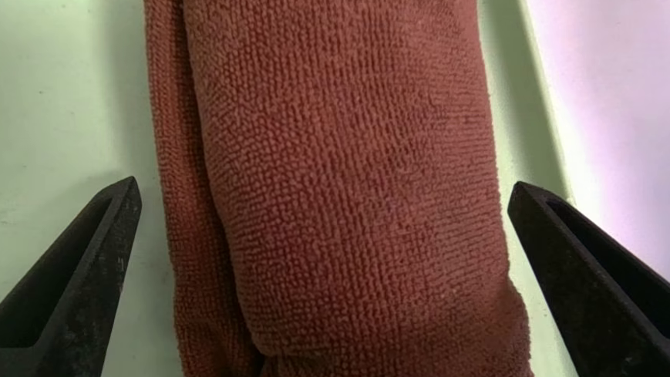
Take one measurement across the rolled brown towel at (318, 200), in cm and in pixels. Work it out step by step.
Actual size ≈ 7.2 cm
Endpoints: (166, 217), (497, 182)
Size in pixels = √((497 − 166)² + (217 − 182)²) = 333 px
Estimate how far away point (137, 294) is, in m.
0.135
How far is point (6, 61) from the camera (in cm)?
13.3
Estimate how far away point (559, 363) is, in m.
0.160
